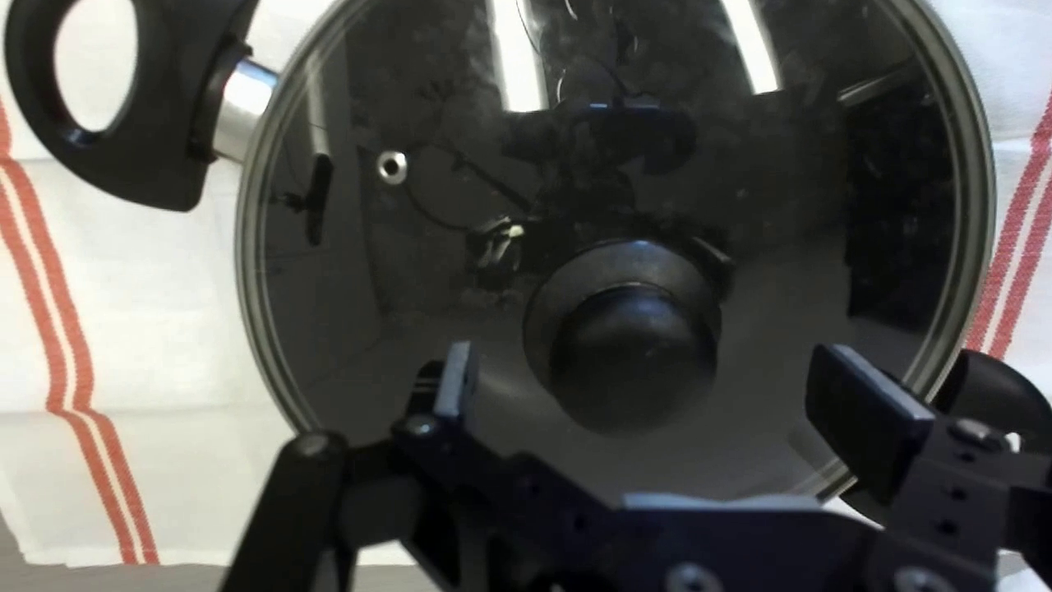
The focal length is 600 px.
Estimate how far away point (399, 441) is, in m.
0.112
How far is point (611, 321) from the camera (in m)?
0.152
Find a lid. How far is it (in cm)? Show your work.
Position in the image: (652, 191)
Edges: (240, 250), (986, 250)
Span in the image = 986 - 240 = 746 px
Real span ≈ 23.6 cm
Depth = focal length × real span / span in the image = 600 × 23.6 / 746 = 19.0 cm
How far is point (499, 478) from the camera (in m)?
0.095
